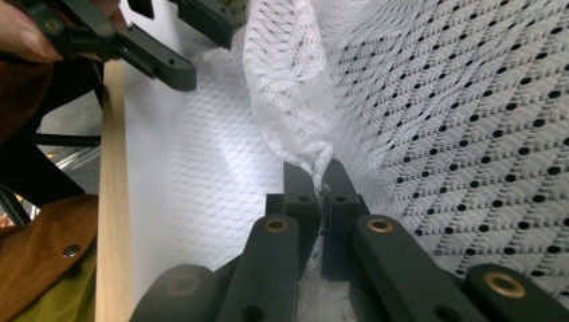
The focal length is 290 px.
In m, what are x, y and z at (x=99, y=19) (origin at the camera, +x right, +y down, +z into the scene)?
(-0.093, -0.071, 0.146)

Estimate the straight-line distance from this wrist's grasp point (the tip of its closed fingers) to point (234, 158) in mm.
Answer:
89

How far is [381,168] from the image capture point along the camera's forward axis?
0.575ft

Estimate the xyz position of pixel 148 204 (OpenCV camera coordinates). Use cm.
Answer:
(-8.8, 2.9, 18.9)

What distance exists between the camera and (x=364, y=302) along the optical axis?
0.069 m

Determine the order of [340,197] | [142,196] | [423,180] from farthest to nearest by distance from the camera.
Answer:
[142,196] → [423,180] → [340,197]

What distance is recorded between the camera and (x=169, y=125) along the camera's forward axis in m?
0.224

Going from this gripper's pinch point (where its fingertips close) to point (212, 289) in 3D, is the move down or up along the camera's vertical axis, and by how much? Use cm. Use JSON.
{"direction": "down", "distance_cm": 1.8}

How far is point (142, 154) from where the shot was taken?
0.216 m

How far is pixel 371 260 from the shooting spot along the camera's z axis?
0.066 metres

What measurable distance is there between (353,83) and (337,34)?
44mm

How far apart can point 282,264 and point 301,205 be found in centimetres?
2.8

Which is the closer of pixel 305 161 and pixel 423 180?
pixel 305 161

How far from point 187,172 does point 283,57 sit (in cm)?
9.8

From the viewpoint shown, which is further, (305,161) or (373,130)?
(373,130)

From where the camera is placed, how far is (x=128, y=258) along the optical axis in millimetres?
194

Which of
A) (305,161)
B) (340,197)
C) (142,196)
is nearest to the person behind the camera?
(340,197)

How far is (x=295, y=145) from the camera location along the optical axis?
0.474 ft

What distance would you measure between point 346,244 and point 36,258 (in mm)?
329

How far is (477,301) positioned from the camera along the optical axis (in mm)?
56

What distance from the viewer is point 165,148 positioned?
21.3 centimetres

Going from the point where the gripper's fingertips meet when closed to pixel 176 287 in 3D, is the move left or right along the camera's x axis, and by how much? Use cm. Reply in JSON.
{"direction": "left", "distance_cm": 2.9}

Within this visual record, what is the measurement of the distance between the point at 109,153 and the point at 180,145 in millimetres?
94

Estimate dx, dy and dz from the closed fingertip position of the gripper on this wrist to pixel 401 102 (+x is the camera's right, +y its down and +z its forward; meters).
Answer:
(0.065, -0.043, 0.069)

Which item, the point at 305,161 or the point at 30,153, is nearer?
the point at 305,161

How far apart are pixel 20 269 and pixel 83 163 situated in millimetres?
1224

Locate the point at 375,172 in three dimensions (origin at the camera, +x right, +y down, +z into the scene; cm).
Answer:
(5.5, 0.7, 17.6)
